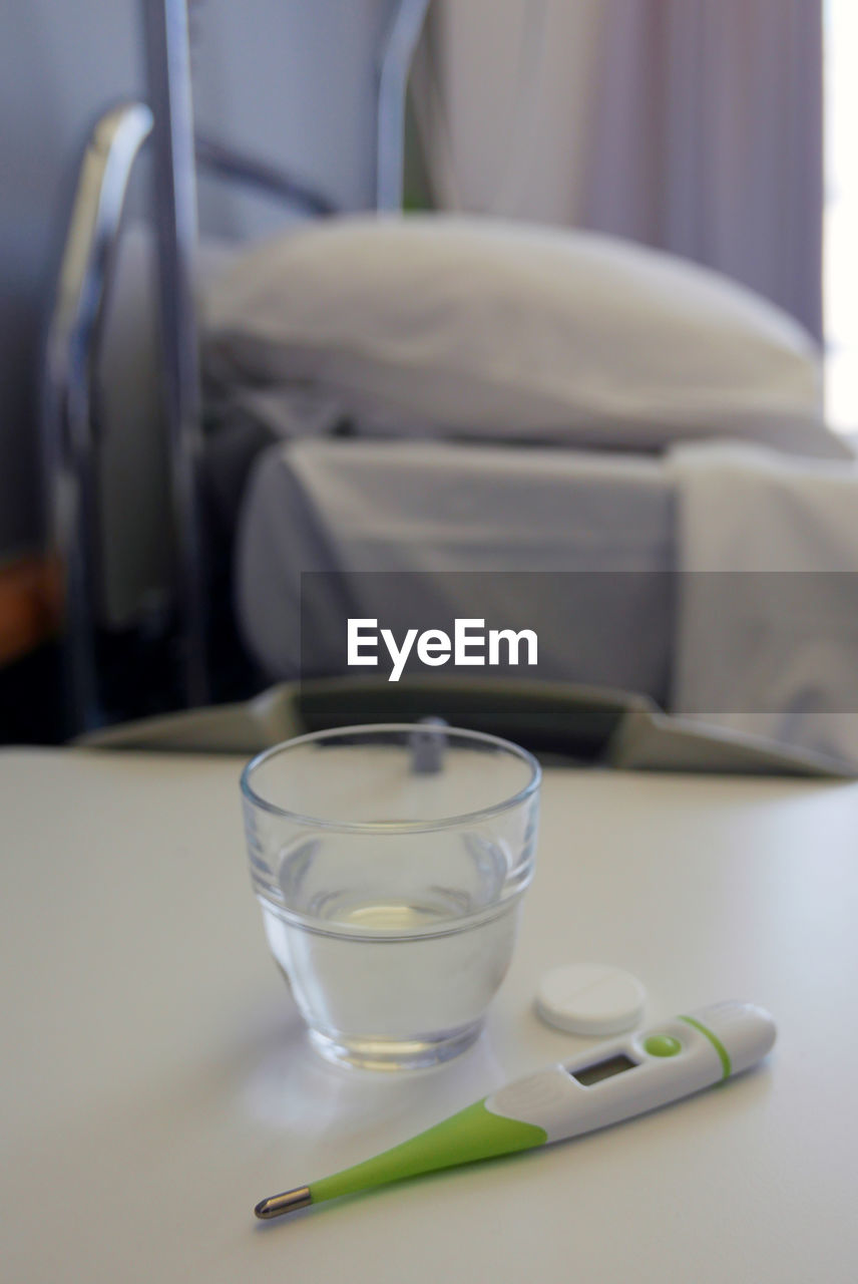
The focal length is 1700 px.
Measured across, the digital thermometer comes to 1.7 centimetres.
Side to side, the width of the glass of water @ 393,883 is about 7.1 centimetres.
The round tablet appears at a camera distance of 45.3 centimetres.
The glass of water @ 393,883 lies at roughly 44.5 centimetres from the camera.
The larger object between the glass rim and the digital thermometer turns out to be the digital thermometer.
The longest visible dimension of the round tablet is 2.8 centimetres.
